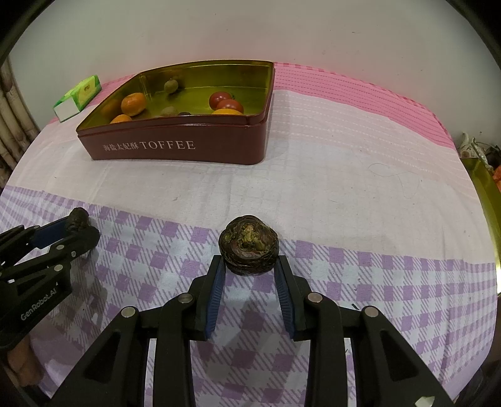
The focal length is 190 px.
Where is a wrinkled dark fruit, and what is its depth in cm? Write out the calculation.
Position in the image: (247, 243)
Endpoints: (224, 229), (273, 266)
Span in the image = sqrt((273 - 224)**2 + (266 - 229)**2) = 61 px
True span ~ 3.8 cm
Depth = focal length * true span / span in the image = 190 * 3.8 / 61 = 11.8 cm
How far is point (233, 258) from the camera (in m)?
0.113
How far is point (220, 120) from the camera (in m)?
0.136
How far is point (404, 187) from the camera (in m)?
0.166
